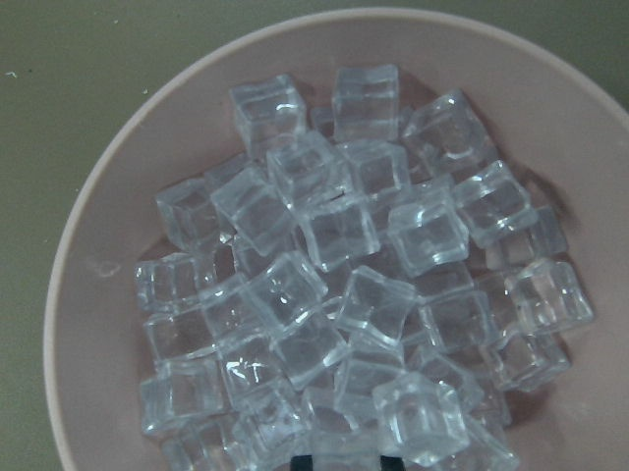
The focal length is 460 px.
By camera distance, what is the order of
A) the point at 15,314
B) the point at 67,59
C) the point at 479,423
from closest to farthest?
the point at 479,423 → the point at 15,314 → the point at 67,59

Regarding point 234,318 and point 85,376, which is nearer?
point 85,376

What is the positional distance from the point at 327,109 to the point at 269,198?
41mm

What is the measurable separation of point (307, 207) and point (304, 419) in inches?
3.06

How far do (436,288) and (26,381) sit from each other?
216 millimetres

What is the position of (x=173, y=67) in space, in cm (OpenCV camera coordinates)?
(-8.1, -9.8, 26.1)

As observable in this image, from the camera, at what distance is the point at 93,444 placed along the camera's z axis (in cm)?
14.3

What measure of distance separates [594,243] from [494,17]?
0.147 meters

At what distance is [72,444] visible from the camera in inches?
5.37

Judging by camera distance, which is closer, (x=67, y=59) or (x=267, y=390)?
(x=267, y=390)

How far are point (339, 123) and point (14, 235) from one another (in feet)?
0.649

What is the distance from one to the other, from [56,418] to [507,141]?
0.588ft

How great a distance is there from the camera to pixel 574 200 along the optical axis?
0.169m

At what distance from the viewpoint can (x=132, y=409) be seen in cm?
16.4

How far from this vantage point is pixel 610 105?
0.447 ft

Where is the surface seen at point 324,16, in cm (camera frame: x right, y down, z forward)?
(0.3, -7.3, 15.0)

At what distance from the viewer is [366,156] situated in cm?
17.0

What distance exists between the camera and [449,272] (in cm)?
17.4

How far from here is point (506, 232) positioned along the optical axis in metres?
0.167

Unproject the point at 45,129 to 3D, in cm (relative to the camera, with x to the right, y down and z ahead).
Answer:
(-15.4, -6.3, 26.1)

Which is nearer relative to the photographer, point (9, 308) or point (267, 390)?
point (267, 390)

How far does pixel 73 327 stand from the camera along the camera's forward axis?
148 millimetres

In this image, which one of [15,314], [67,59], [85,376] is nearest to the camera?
[85,376]
